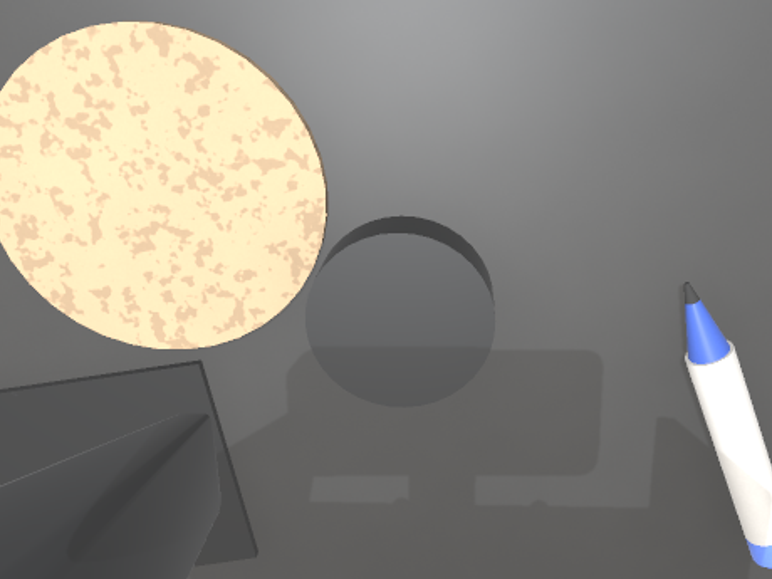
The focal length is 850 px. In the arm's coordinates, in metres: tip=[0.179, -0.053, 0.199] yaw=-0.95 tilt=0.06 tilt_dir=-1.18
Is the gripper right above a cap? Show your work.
Cap: pixel (401, 312)
Where the gripper would land: (489, 237)
Error right in the picture ≈ -0.024 m
Error up in the picture ≈ -0.016 m
Picture right, in the arm's axes = (cos(yaw), sin(yaw)) = (cos(-0.95), sin(-0.95)) = (0.582, -0.813)
Picture up, in the arm's axes = (-sin(yaw), cos(yaw)) = (0.813, 0.582)
Move = error right · picture right + error up · picture up = -0.024 · (0.582, -0.813) + (-0.016) · (0.813, 0.582) = (-0.027, 0.010) m
Target = tip + move = (0.179, -0.053) + (-0.027, 0.010) = (0.152, -0.043) m
Distance to move = √((-0.027)² + 0.010²) = 0.029 m
Lined up (within 0.02 m)? 0.029 ≥ 0.02, so no
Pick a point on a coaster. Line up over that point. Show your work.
Coaster: pixel (155, 185)
Where the gripper would land: (489, 237)
Error right in the picture ≈ -0.091 m
Error up in the picture ≈ 0.016 m
Picture right, in the arm's axes = (cos(yaw), sin(yaw)) = (cos(-0.95), sin(-0.95)) = (0.582, -0.813)
Picture up, in the arm's axes = (-sin(yaw), cos(yaw)) = (0.813, 0.582)
Move = error right · picture right + error up · picture up = -0.091 · (0.582, -0.813) + 0.016 · (0.813, 0.582) = (-0.040, 0.083) m
Target = tip + move = (0.179, -0.053) + (-0.040, 0.083) = (0.139, 0.030) m
Distance to move = √((-0.040)² + 0.083²) = 0.092 m
Already lined up (within 0.02 m)? 0.092 ≥ 0.02, so no
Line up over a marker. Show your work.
Marker: pixel (737, 437)
Where the gripper would land: (489, 237)
Error right in the picture ≈ 0.073 m
Error up in the picture ≈ -0.057 m
Picture right, in the arm's axes = (cos(yaw), sin(yaw)) = (cos(-0.95), sin(-0.95)) = (0.582, -0.813)
Picture up, in the arm's axes = (-sin(yaw), cos(yaw)) = (0.813, 0.582)
Move = error right · picture right + error up · picture up = 0.073 · (0.582, -0.813) + (-0.057) · (0.813, 0.582) = (-0.004, -0.093) m
Target = tip + move = (0.179, -0.053) + (-0.004, -0.093) = (0.175, -0.146) m
Distance to move = √((-0.004)² + (-0.093)²) = 0.093 m
Already lined up (within 0.02 m)? 0.093 ≥ 0.02, so no
